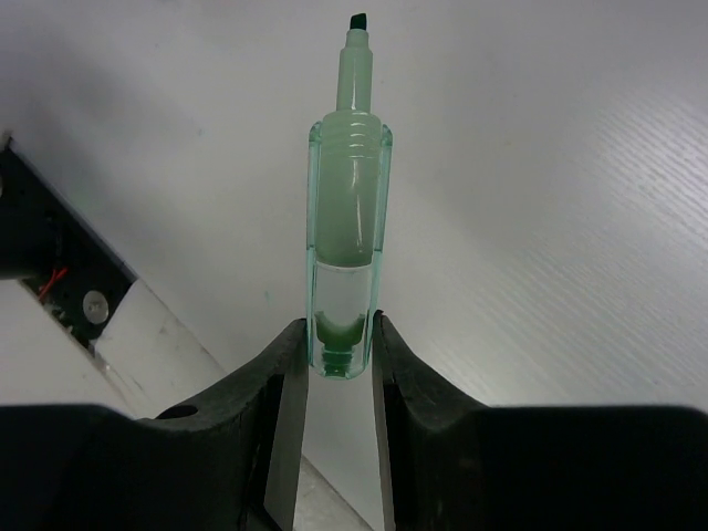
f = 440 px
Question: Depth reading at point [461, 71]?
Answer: 26.3 centimetres

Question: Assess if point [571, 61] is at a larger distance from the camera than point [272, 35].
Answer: No

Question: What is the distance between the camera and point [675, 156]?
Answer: 22.8 centimetres

